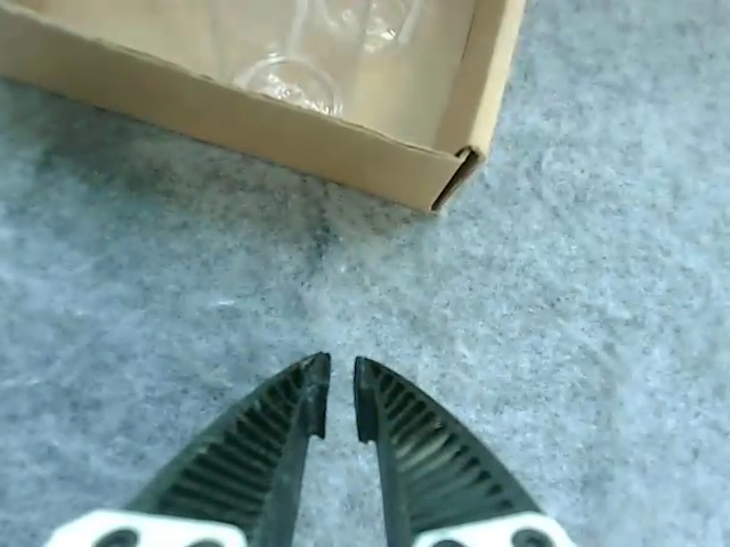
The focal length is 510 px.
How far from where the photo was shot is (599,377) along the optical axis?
16.2cm

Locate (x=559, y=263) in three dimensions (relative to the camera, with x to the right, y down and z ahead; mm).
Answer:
(60, -3, 171)

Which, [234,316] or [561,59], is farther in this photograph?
[561,59]

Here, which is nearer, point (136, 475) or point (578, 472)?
point (136, 475)

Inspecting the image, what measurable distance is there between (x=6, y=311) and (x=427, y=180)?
11.9cm

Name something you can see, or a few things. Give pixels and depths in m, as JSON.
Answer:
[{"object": "cardboard box", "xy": [228, 113], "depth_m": 0.140}]

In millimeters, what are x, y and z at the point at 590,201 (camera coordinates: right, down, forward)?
(74, -26, 181)

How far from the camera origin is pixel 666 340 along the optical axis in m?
0.171

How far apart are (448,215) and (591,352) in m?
0.063

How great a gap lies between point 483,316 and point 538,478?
0.163ft

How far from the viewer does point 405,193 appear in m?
0.159

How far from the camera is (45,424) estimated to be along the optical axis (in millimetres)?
130

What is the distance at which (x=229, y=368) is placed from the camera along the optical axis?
5.62 inches

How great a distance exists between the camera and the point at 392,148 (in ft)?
0.442

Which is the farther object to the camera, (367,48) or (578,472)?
(367,48)

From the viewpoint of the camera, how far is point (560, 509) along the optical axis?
149mm

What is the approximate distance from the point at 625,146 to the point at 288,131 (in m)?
0.127

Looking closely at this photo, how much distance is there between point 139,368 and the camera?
0.138 metres
